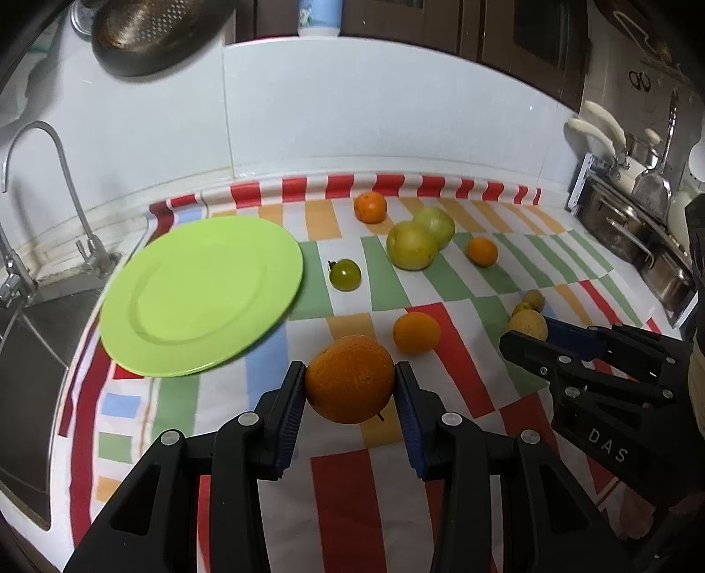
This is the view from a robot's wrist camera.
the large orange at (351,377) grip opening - 1.5 in.
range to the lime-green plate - 9.5 in.
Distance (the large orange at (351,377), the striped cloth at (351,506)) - 3.6 in.
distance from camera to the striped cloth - 4.8 in.
